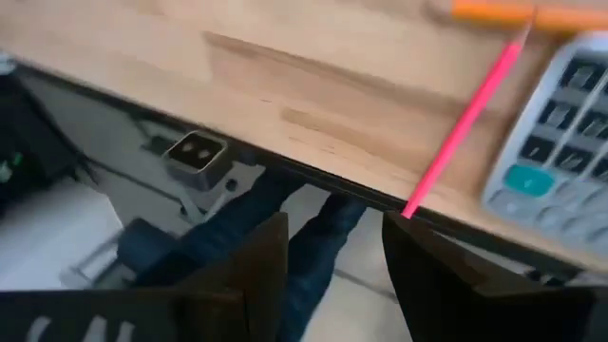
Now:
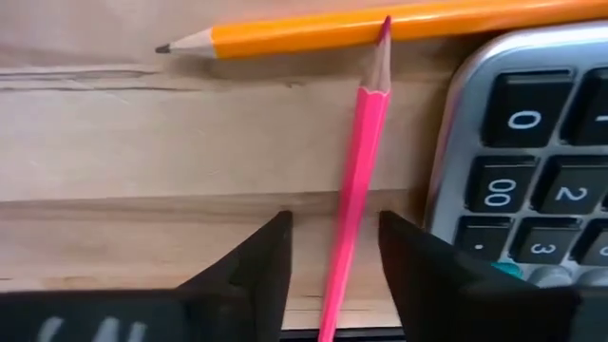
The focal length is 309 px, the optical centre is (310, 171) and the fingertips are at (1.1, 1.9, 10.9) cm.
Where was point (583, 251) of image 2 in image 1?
[600, 171]
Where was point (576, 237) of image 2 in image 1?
[594, 160]
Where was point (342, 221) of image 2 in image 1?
[461, 122]
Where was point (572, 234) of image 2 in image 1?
[592, 159]
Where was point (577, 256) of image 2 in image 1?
[595, 173]
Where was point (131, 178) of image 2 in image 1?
[371, 62]
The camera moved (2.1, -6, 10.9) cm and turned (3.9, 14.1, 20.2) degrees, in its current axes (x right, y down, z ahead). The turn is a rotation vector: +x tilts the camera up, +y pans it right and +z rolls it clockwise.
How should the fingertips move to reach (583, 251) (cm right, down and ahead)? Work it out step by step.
In image 1: (600, 171)
Lens distortion: small
With the camera's turn undone = (600, 171) rotated by (-3.9, -14.1, -20.2) degrees = (471, 119)
Shift in y = 119 - 251 = -132 px
Pixels from centre = 119 - 171 = -52 px
Depth = (focal length * move down - pixels from centre * move ahead) / shift = (309 * (-6) - (-52) * 10.9) / (-132) = (-1854 - (-566.8)) / (-132) = -1287.2 / (-132) = 9.8 cm
Right of the camera = (x - centre x) * depth / focal length = (583 - 310) * 9.8 / 309 = 8.7 cm
Down from the camera = (y - centre y) * depth / focal length = (251 - 171) * 9.8 / 309 = 2.5 cm
From the fingertips = (right, down, depth) - fingertips = (8.7, 2.5, 9.8) - (1.1, 1.9, 10.9) = (7.6, 0.6, -1.1) cm
Between the fingers? no
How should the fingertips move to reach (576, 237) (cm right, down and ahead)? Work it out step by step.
In image 1: (594, 160)
Lens distortion: small
With the camera's turn undone = (594, 160) rotated by (-3.9, -14.1, -20.2) degrees = (464, 111)
Shift in y = 111 - 237 = -126 px
Pixels from centre = 111 - 171 = -60 px
Depth = (focal length * move down - pixels from centre * move ahead) / shift = (309 * (-6) - (-60) * 10.9) / (-126) = (-1854 - (-654)) / (-126) = -1200 / (-126) = 9.5 cm
Right of the camera = (x - centre x) * depth / focal length = (576 - 310) * 9.5 / 309 = 8.2 cm
Down from the camera = (y - centre y) * depth / focal length = (237 - 171) * 9.5 / 309 = 2.0 cm
From the fingertips = (right, down, depth) - fingertips = (8.2, 2.0, 9.5) - (1.1, 1.9, 10.9) = (7.1, 0.1, -1.4) cm
Between the fingers? no
